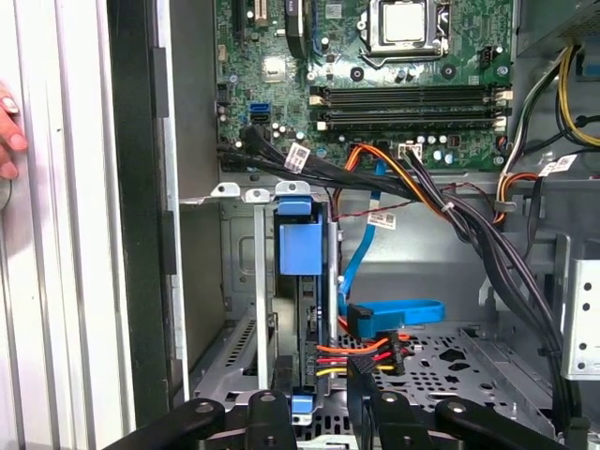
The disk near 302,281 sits 20 cm from the camera.
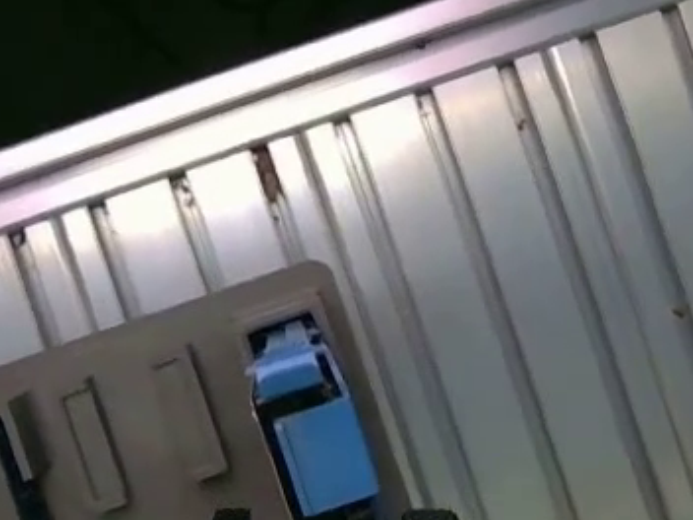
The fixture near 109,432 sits 34 cm from the camera.
